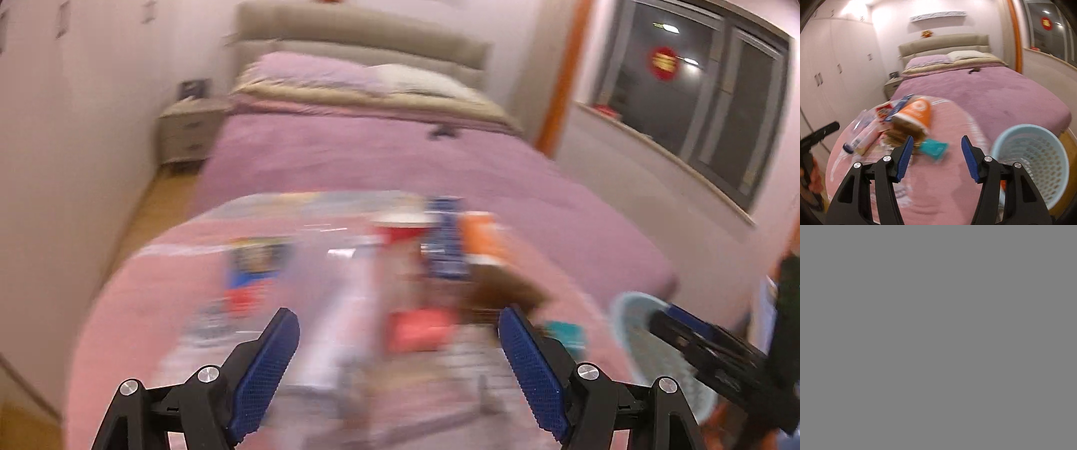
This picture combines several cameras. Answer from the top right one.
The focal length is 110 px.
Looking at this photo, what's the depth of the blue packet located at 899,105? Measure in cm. 30.4 cm
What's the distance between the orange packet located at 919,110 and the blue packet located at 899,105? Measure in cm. 7.2 cm
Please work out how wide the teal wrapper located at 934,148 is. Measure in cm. 3.8 cm
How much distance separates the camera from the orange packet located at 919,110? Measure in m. 0.281 m
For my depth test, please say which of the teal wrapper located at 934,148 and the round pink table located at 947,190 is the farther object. the teal wrapper
